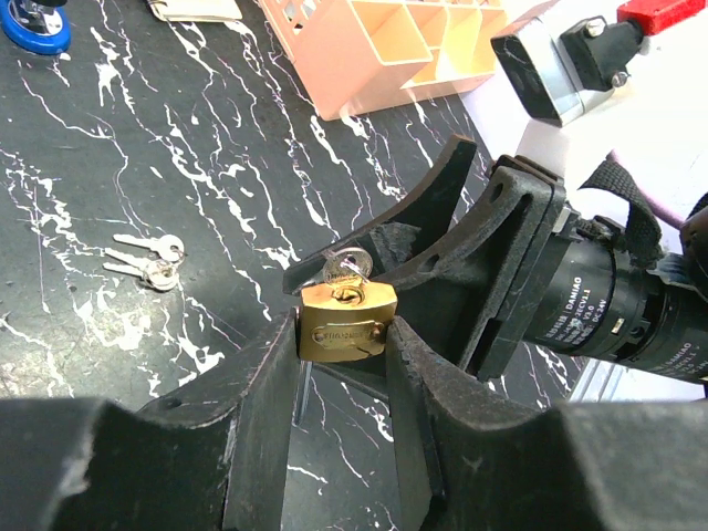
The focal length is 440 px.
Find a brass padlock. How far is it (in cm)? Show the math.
Location: (345, 318)
Endpoints: (300, 319), (389, 323)
Size in pixels = √((389 − 300)² + (323 − 319)²) = 89 px
True size ≈ 2.8 cm
Depth = focal length × true size ÷ size in pixels = 440 × 2.8 ÷ 89 = 13.8 cm
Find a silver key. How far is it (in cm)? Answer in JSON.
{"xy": [168, 246], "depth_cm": 29.4}
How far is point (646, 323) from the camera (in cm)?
17.9
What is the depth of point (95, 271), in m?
0.263
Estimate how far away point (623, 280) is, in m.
0.176
